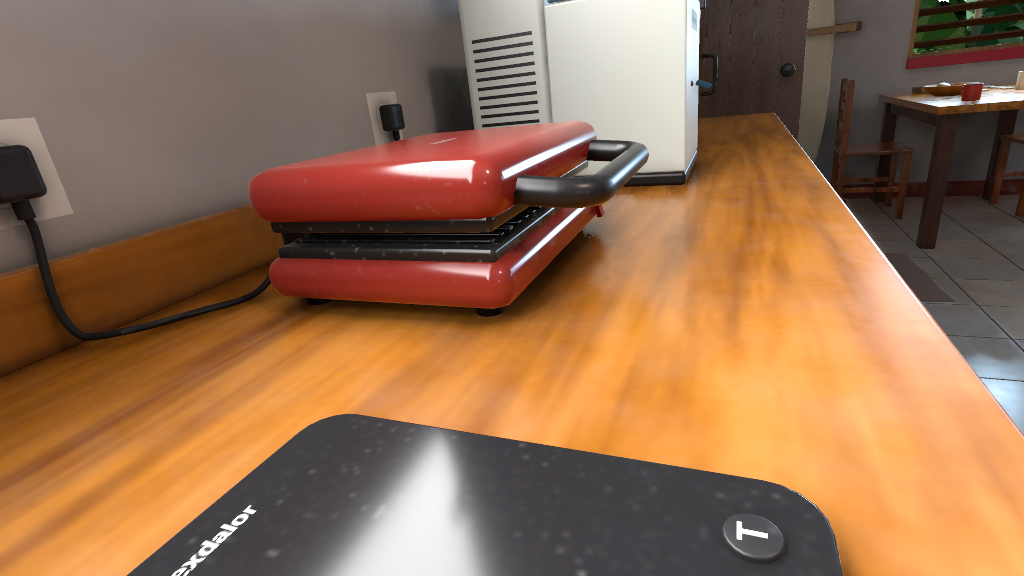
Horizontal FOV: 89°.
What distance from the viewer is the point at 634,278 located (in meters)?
0.438

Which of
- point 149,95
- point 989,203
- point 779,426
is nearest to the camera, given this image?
point 779,426

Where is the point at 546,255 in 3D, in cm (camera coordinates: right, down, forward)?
(2.9, -2.7, 43.1)

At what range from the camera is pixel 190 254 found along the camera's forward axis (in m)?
0.519

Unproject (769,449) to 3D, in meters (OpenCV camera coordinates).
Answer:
(0.112, 0.070, 0.227)

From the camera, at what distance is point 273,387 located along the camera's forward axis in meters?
0.328

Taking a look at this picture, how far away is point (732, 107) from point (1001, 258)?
1673 mm

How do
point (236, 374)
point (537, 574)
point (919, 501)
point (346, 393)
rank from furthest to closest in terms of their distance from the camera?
point (236, 374)
point (346, 393)
point (919, 501)
point (537, 574)

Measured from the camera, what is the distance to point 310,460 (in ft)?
0.738

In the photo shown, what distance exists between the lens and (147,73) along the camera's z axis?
494 millimetres

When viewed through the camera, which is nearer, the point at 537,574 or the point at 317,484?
the point at 537,574

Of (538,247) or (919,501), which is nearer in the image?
(919,501)

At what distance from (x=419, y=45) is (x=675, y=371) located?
81.7 centimetres

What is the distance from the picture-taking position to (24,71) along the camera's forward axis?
0.409m

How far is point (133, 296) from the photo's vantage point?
471 mm

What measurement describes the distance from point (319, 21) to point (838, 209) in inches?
26.75

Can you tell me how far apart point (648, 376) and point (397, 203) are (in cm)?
20.5

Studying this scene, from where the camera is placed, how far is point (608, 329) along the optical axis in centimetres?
35.3

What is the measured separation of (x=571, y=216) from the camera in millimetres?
502

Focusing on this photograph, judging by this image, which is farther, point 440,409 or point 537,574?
point 440,409

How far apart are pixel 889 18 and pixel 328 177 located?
180.64 inches

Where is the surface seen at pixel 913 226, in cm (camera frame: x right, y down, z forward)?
(252.9, -38.7, 328.0)

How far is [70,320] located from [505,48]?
64.8 cm
